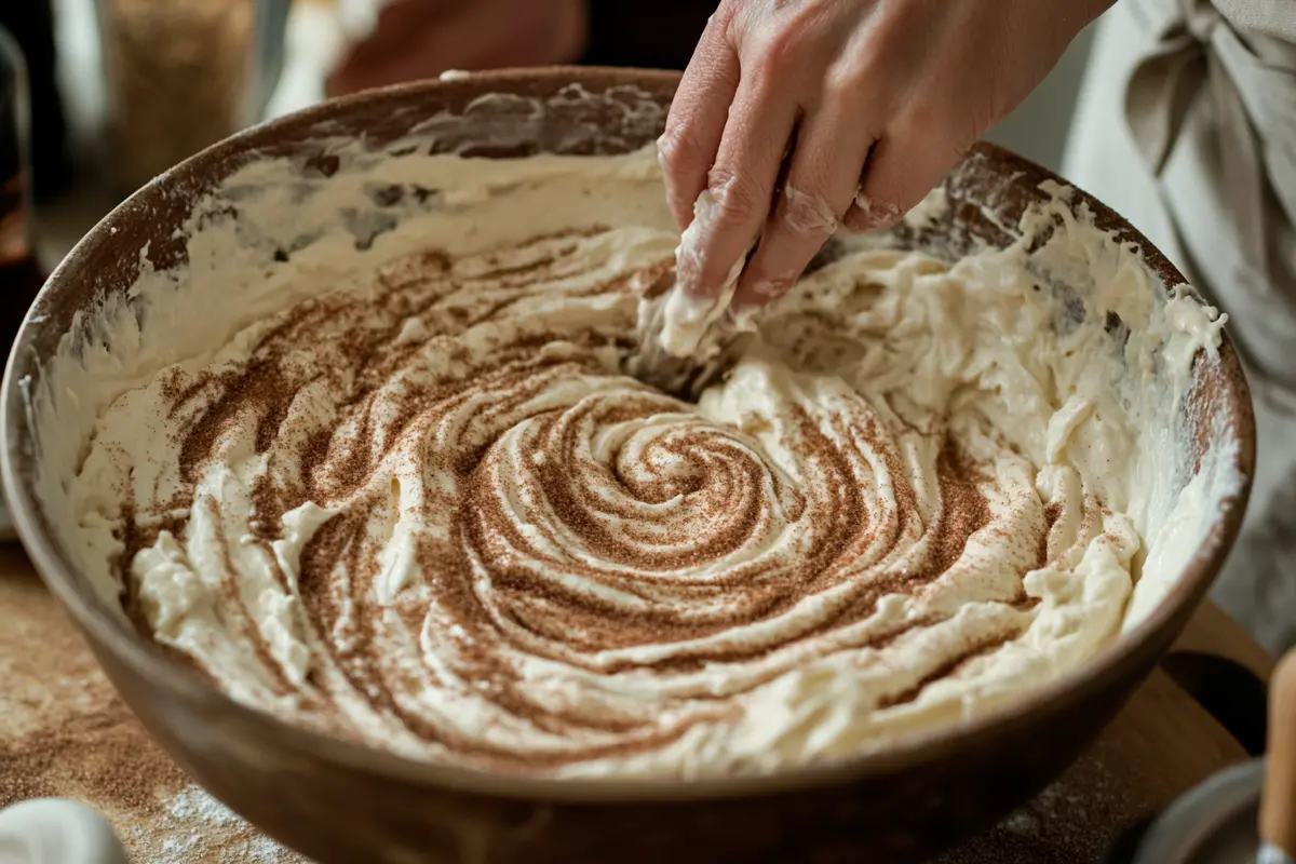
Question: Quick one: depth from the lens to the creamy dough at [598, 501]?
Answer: The creamy dough at [598, 501] sits about 615 mm away.

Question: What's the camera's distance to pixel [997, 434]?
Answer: It's roughly 657 mm from the lens.

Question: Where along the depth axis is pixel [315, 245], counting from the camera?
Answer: Depth: 686 mm.

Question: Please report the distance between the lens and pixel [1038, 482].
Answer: Pixel [1038, 482] sits about 629 mm away.

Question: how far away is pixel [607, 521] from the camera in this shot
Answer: Roughly 606 mm from the viewpoint.

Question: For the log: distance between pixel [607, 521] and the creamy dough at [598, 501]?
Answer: ~11 mm

